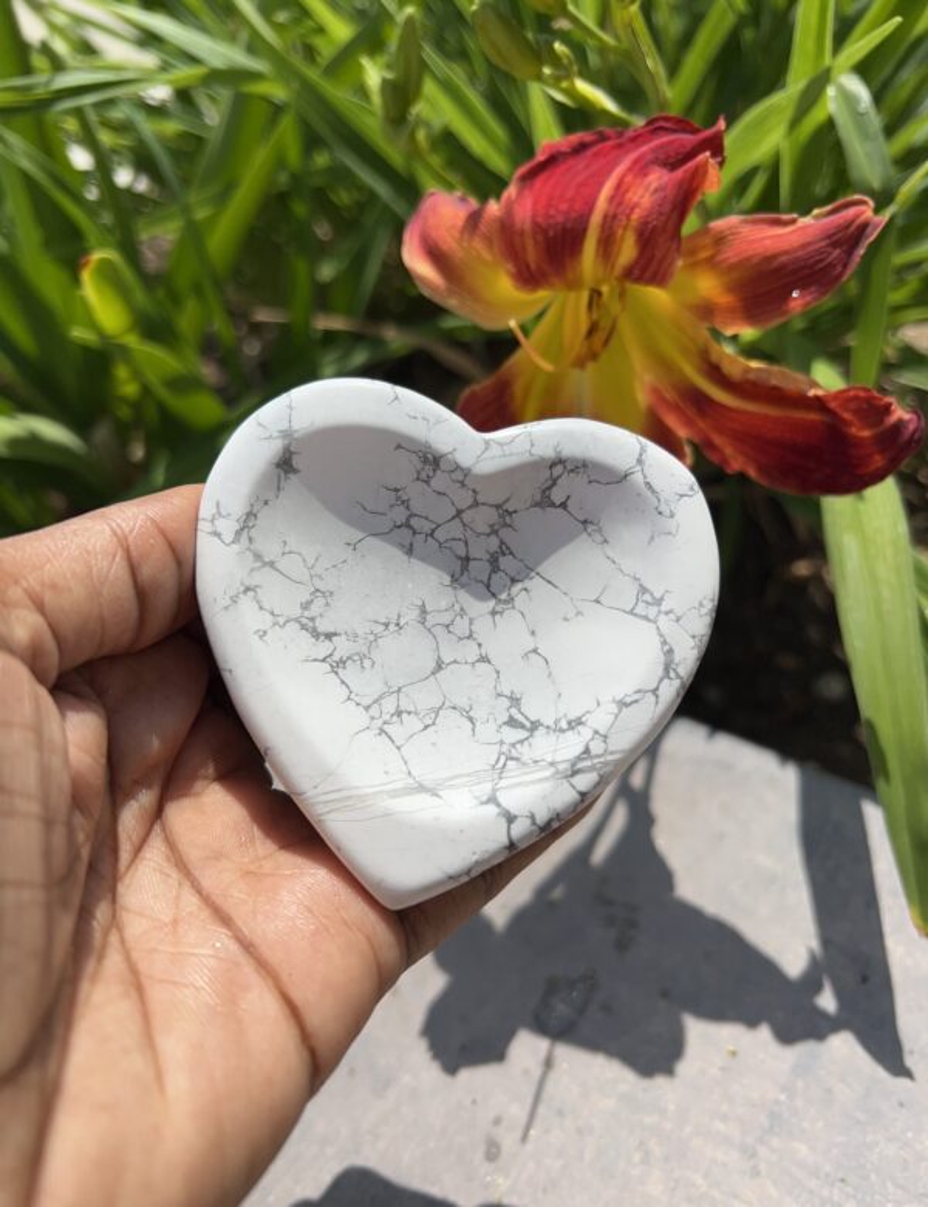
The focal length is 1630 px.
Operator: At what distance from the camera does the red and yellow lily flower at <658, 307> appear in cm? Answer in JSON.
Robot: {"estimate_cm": 37.8}
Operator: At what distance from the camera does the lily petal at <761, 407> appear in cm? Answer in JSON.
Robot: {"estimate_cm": 36.1}
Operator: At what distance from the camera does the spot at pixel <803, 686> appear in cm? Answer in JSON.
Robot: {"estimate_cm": 51.3}
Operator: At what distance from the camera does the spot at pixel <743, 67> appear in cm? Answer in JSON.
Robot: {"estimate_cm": 44.3}
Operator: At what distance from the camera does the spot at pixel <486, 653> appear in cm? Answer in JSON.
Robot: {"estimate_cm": 37.1}
